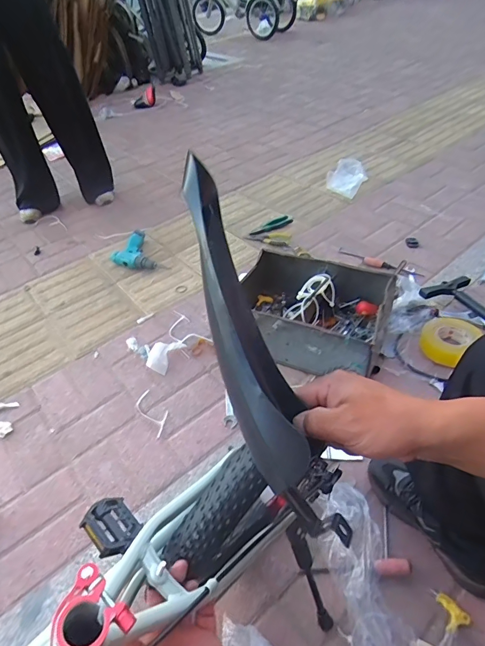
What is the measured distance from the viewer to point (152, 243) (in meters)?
1.598

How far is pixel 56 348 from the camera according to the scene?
117.4cm

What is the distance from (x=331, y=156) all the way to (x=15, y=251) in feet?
4.958

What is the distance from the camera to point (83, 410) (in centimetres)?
101.0

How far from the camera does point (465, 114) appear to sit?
1.978 m

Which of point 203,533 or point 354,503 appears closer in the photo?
point 203,533

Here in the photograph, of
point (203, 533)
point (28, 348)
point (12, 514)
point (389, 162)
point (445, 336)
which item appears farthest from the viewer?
point (389, 162)

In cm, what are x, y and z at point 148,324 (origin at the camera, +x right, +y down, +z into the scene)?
(-29.2, 0.4, 120.1)

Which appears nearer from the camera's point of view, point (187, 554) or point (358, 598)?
point (187, 554)

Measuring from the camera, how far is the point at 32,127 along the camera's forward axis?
160.4cm

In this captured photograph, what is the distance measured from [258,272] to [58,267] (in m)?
0.748

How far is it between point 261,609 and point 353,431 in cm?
56.6

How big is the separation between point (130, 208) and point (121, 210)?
48 mm

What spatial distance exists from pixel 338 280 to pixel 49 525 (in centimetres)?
90.9

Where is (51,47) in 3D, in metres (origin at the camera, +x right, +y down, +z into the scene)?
(-0.715, -1.028, 1.450)

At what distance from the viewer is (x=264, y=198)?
1723mm

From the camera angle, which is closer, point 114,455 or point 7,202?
point 114,455

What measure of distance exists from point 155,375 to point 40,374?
34.2cm

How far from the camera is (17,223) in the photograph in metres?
1.600

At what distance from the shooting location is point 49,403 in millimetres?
1029

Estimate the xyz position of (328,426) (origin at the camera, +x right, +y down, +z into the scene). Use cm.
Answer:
(7.5, 9.1, 33.9)

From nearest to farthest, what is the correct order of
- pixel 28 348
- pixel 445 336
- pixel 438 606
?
1. pixel 438 606
2. pixel 445 336
3. pixel 28 348

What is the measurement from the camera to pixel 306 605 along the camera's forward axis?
0.708 meters
